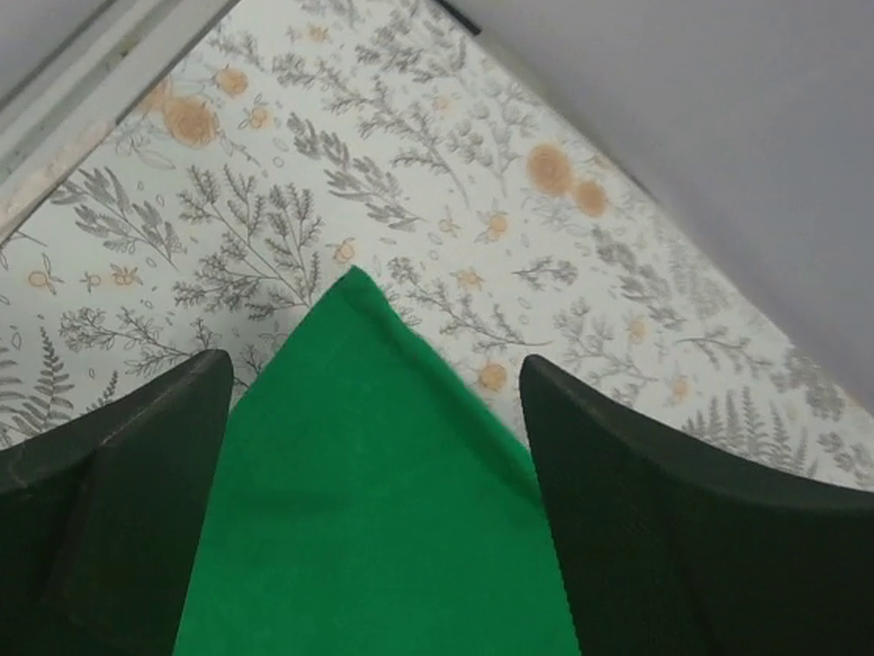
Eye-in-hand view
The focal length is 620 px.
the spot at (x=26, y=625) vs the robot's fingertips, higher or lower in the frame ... lower
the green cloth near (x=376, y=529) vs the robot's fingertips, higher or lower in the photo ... lower
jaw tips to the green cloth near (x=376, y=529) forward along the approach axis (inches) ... 1.7
